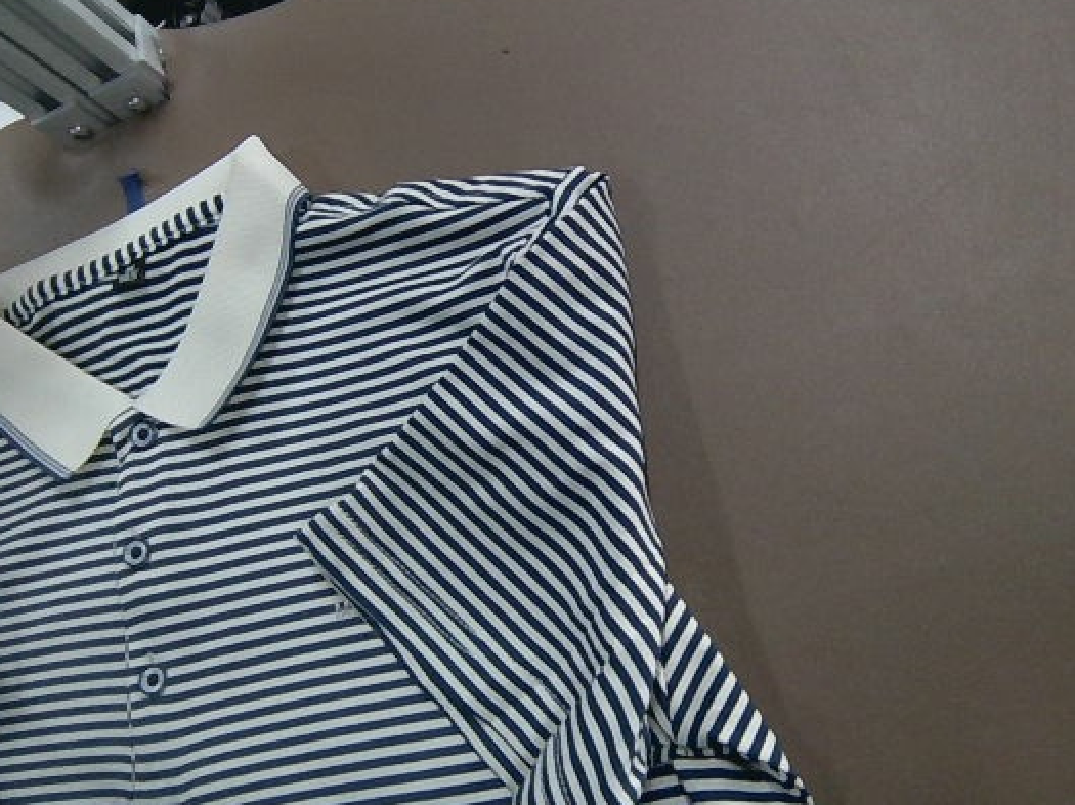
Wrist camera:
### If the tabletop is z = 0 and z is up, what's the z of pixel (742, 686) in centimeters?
0.0 cm

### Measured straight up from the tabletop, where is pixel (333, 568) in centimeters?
1.7 cm

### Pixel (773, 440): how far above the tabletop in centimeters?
0.0 cm

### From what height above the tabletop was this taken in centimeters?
30.9 cm

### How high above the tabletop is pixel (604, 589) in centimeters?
2.3 cm

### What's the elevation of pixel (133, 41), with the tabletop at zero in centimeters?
2.7 cm

